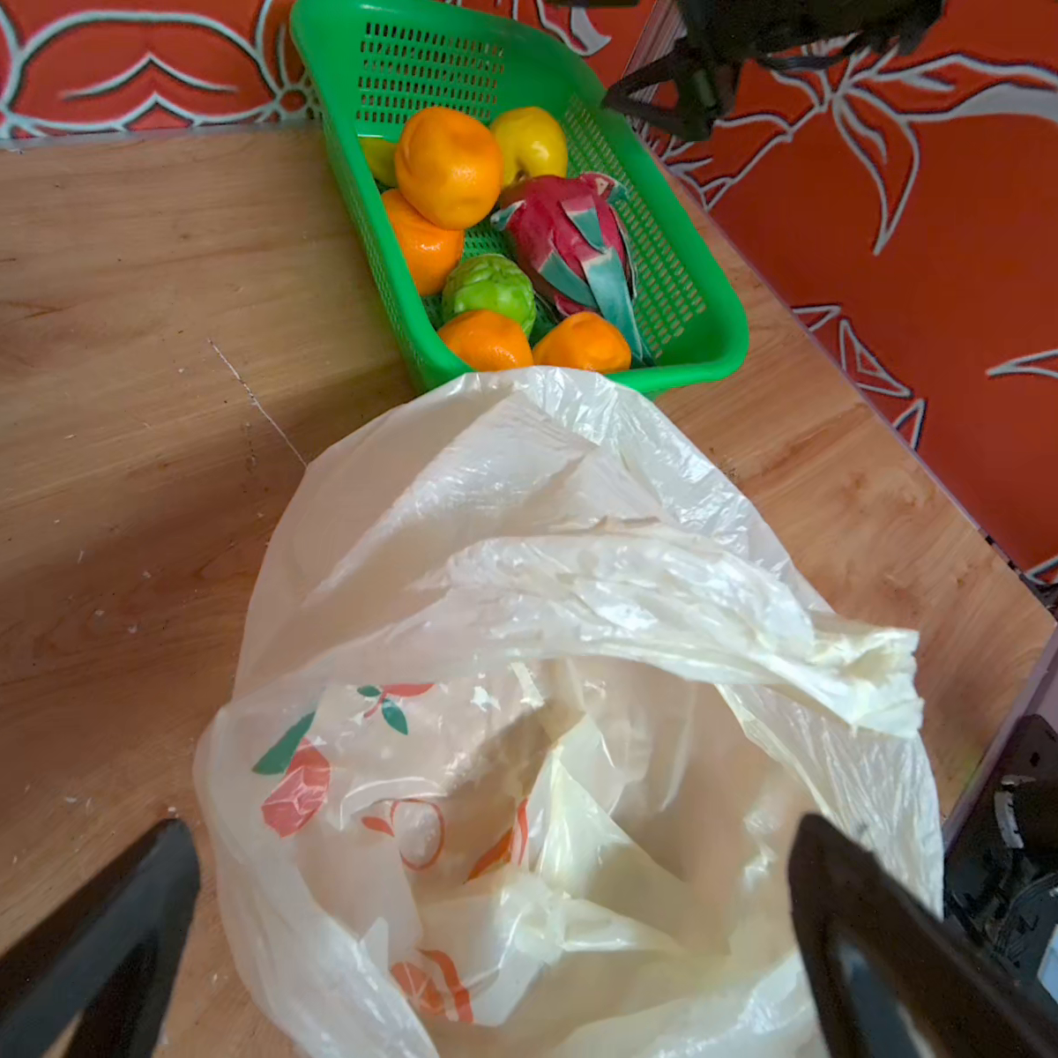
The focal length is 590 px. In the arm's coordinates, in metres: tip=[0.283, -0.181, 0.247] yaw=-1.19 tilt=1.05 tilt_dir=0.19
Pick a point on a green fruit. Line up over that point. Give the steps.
Green fruit: pixel (485, 284)
Where the gripper would land: (334, 888)
Error right in the picture ≈ 0.053 m
Error up in the picture ≈ 0.330 m
Picture right, in the arm's axes = (cos(yaw), sin(yaw)) = (cos(-1.19), sin(-1.19)) = (0.372, -0.928)
Picture up, in the arm's axes = (-sin(yaw), cos(yaw)) = (0.928, 0.372)
Move = error right · picture right + error up · picture up = 0.053 · (0.372, -0.928) + 0.330 · (0.928, 0.372) = (0.326, 0.074) m
New position = tip + move = (0.283, -0.181) + (0.326, 0.074) = (0.609, -0.107) m
Distance to move = √(0.326² + 0.074²) = 0.334 m
Already lined up (within 0.02 m)? 0.334 ≥ 0.02, so no
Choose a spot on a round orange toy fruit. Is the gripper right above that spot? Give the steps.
Round orange toy fruit: pixel (450, 163)
Where the gripper would land: (334, 888)
Error right in the picture ≈ 0.017 m
Error up in the picture ≈ 0.385 m
Picture right, in the arm's axes = (cos(yaw), sin(yaw)) = (cos(-1.19), sin(-1.19)) = (0.372, -0.928)
Picture up, in the arm's axes = (-sin(yaw), cos(yaw)) = (0.928, 0.372)
Move = error right · picture right + error up · picture up = 0.017 · (0.372, -0.928) + 0.385 · (0.928, 0.372) = (0.364, 0.127) m
New position = tip + move = (0.283, -0.181) + (0.364, 0.127) = (0.647, -0.054) m
Distance to move = √(0.364² + 0.127²) = 0.386 m
Lined up (within 0.02 m)? 0.386 ≥ 0.02, so no
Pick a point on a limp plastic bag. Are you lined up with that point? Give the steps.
Limp plastic bag: pixel (555, 703)
Where the gripper would land: (334, 888)
Error right in the picture ≈ 0.107 m
Error up in the picture ≈ 0.081 m
Picture right, in the arm's axes = (cos(yaw), sin(yaw)) = (cos(-1.19), sin(-1.19)) = (0.372, -0.928)
Picture up, in the arm's axes = (-sin(yaw), cos(yaw)) = (0.928, 0.372)
Move = error right · picture right + error up · picture up = 0.107 · (0.372, -0.928) + 0.081 · (0.928, 0.372) = (0.115, -0.069) m
New position = tip + move = (0.283, -0.181) + (0.115, -0.069) = (0.398, -0.250) m
Distance to move = √(0.115² + (-0.069)²) = 0.134 m
Lined up (within 0.02 m)? 0.134 ≥ 0.02, so no
